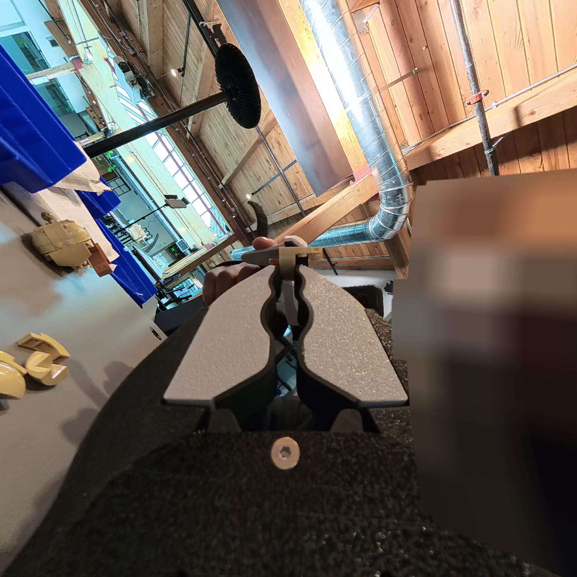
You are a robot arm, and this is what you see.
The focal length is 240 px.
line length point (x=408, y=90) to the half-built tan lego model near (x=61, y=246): 2.88 metres
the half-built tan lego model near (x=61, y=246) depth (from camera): 0.26 metres
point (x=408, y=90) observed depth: 2.16 metres
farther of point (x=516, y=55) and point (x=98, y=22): point (x=98, y=22)
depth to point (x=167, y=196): 3.73 metres
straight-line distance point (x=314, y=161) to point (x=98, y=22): 5.63 metres
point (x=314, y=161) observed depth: 2.23 metres
